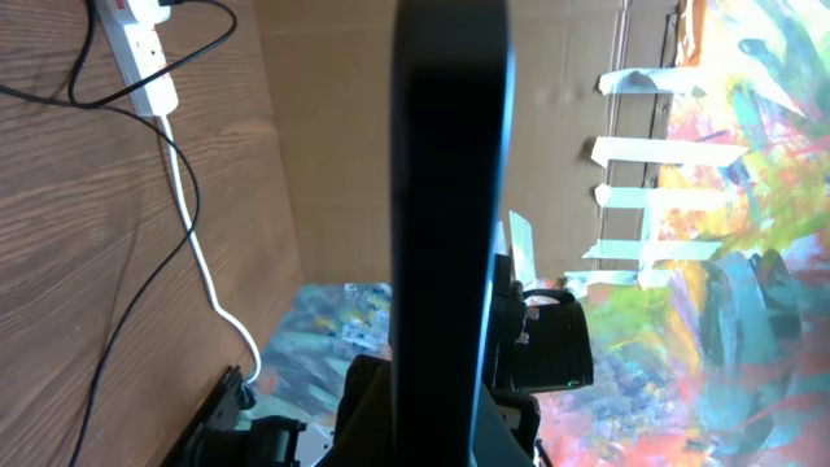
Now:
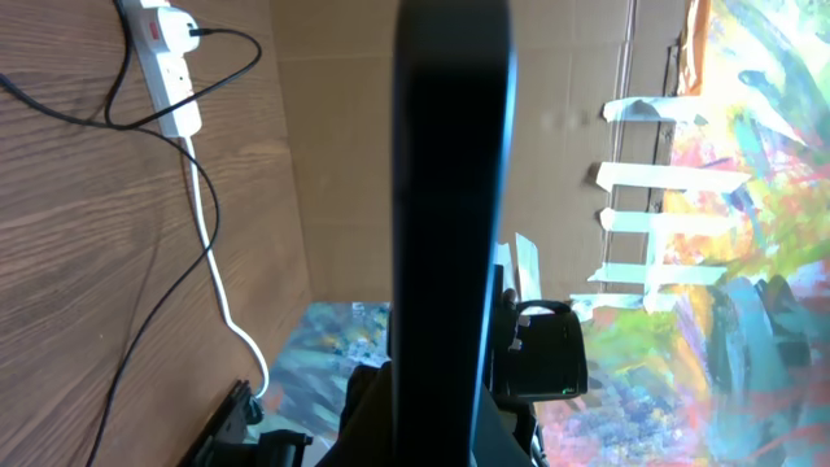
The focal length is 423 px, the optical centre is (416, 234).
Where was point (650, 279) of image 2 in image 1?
[645, 255]
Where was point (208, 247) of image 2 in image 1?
[190, 229]
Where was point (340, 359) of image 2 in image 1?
[334, 341]
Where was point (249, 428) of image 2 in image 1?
[243, 413]
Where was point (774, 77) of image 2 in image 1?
[775, 45]
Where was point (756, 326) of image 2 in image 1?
[749, 300]
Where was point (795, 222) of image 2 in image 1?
[791, 195]
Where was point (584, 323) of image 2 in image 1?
[578, 300]
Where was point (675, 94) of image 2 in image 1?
[672, 64]
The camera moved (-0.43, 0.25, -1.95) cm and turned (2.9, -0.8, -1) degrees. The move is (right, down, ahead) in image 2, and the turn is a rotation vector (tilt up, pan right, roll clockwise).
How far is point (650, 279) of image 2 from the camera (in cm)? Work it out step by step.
In image 1: (645, 255)
Lens distortion: small
Without the rotation = (645, 255) rotated by (-2.9, 0.8, 1) degrees = (653, 281)
Shift in x = 653 - 650 = 3 px, too small to triangulate
Depth ≈ 104.6 cm
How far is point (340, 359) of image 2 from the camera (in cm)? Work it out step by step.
In image 1: (334, 341)
Lens distortion: small
Without the rotation = (334, 341) rotated by (-2.9, 0.8, 1) degrees = (337, 362)
Shift in x = 337 - 340 = -3 px, too small to triangulate
Depth ≈ 118.1 cm
